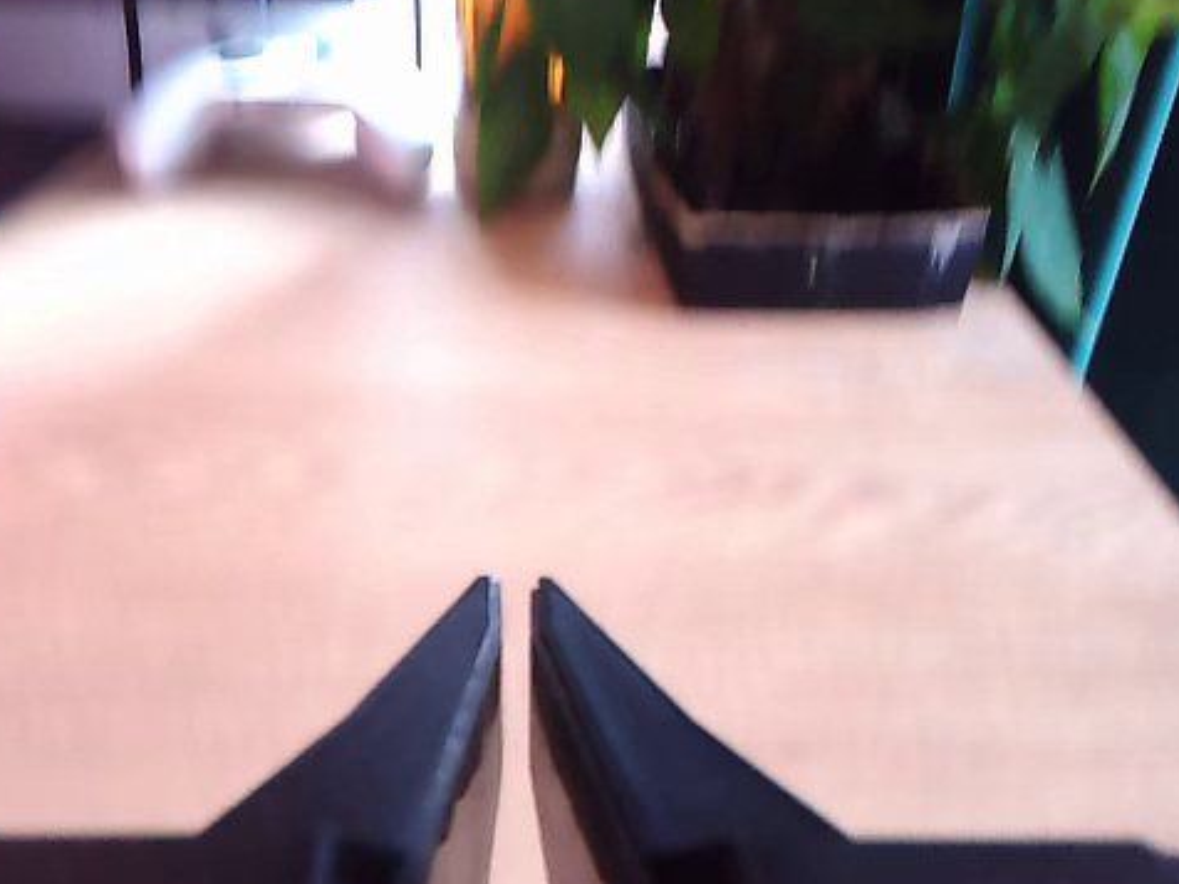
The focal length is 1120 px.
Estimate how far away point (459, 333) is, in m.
0.440
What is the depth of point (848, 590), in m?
0.321
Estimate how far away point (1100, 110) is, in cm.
44.4
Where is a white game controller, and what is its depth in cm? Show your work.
Pixel: (236, 85)
Opposite edges: (130, 108), (430, 120)
Apparent size = sqrt((430 - 130)^2 + (120 - 108)^2) = 300 px
True size: about 14.9 cm
Depth = focal length * true size / apparent size = 1120 * 14.9 / 300 = 55.6 cm
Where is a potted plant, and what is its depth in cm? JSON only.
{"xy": [808, 172], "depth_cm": 49.7}
